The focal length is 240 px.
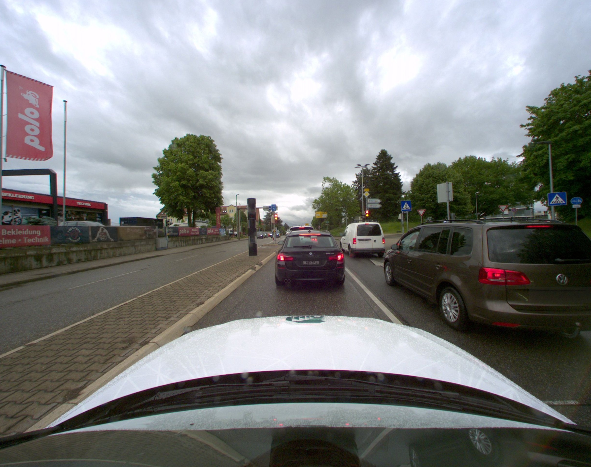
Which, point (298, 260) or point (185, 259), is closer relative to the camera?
point (298, 260)

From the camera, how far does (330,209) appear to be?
56.2 meters

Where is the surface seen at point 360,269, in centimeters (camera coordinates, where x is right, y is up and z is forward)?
(237, -126, 847)

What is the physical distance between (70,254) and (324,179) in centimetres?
4807

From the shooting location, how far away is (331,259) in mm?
5604

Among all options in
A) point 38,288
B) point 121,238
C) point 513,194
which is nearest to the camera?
point 38,288

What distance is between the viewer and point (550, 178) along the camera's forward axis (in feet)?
68.7

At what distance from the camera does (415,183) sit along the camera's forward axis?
171 ft

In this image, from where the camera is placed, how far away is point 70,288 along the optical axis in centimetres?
739

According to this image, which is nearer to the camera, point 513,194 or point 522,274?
point 522,274

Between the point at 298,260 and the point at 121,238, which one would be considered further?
the point at 121,238

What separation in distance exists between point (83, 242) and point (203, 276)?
1179 centimetres

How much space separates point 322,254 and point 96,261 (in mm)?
15242

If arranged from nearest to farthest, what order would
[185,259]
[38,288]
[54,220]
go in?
[38,288]
[185,259]
[54,220]

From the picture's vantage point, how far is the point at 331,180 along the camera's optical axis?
54960mm

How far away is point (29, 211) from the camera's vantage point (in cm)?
2630

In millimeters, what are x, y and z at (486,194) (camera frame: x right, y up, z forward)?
(48843, 9912, 58364)

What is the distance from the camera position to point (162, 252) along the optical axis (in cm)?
1927

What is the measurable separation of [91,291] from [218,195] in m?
33.5

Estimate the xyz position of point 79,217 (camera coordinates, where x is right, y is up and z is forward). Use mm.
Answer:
(-28602, 2201, 32055)

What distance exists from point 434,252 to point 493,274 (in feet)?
3.72

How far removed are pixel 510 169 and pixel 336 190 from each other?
4570cm

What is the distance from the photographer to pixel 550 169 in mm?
19997
